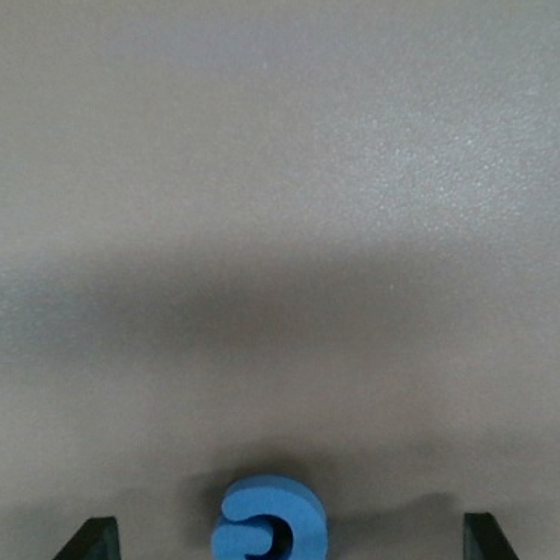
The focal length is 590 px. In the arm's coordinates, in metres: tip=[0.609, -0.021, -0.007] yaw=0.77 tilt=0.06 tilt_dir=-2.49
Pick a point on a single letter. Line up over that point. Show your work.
Single letter: pixel (270, 535)
Going straight down, the gripper lands at: (292, 524)
Gap right in the image ≈ -0.005 m
Gap up in the image ≈ -0.001 m
Image right, in the arm's axes = (cos(yaw), sin(yaw)) = (cos(0.77), sin(0.77)) = (0.718, 0.696)
Image up, in the arm's axes = (-sin(yaw), cos(yaw)) = (-0.696, 0.718)
Move = gap right × image right + gap up × image up = -0.005 × (0.718, 0.696) + (-0.001) × (-0.696, 0.718) = (-0.003, -0.004) m
Target = tip + move = (0.609, -0.021) + (-0.003, -0.004) = (0.606, -0.025) m
Distance to move = √((-0.003)² + (-0.004)²) = 0.005 m
Lined up before the move (within 0.02 m)? 0.005 < 0.02, so yes
